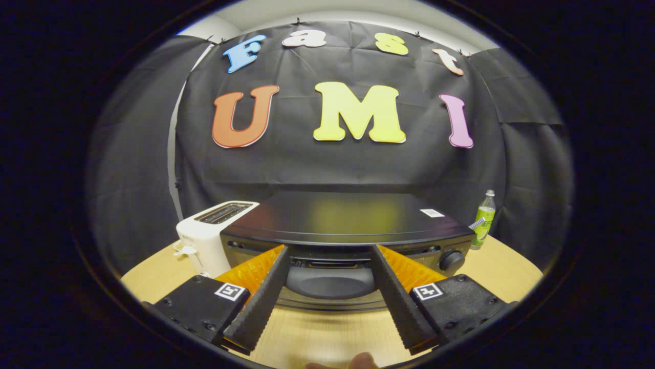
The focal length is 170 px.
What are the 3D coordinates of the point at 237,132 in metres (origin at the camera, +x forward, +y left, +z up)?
(0.528, 0.369, 0.243)

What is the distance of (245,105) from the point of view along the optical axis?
20.56 inches

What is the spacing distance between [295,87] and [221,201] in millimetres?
606

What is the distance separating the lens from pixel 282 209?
0.812 feet

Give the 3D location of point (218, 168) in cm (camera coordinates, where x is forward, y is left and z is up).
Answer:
(53.4, 45.2, 8.5)

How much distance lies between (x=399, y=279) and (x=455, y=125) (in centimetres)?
80.5

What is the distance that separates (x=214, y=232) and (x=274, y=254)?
14.3 centimetres

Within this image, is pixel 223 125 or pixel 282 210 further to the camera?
pixel 223 125

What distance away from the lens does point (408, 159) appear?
0.58 metres

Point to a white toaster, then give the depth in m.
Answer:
(210, 233), 0.184 m

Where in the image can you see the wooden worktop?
[504, 271]

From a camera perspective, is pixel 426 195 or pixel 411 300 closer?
pixel 411 300

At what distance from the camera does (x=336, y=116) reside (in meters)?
0.56

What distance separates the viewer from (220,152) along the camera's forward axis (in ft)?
1.74

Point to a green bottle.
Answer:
(488, 215)

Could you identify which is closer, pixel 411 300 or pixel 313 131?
pixel 411 300

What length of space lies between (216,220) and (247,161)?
0.36 metres

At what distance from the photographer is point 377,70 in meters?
0.55

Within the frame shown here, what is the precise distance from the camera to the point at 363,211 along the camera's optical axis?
0.819 ft

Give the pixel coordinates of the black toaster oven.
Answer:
(348, 225)

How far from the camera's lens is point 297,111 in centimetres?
54.6
